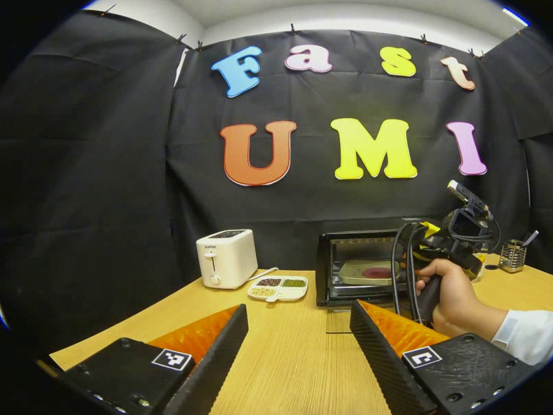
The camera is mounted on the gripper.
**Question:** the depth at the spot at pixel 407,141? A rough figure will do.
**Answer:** approximately 28 in

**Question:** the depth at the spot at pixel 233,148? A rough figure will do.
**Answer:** approximately 32 in

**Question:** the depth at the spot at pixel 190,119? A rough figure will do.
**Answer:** approximately 32 in

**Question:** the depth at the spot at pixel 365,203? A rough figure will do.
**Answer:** approximately 28 in

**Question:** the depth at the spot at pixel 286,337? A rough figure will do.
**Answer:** approximately 13 in

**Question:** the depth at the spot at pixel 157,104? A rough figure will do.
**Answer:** approximately 29 in

